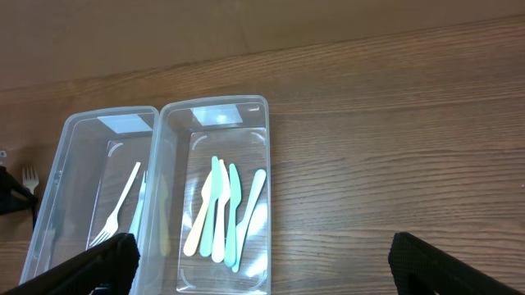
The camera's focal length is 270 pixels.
1. Sideways adjustment for the pale green plastic knife @ [207, 240]? Reply in plain English.
Best guess: 0.092 meters left.
2. How far forward of the tool tip is the pale green plastic knife @ [207, 240], along the tool axis? Reply in plain English.
0.272 meters along the approach axis.
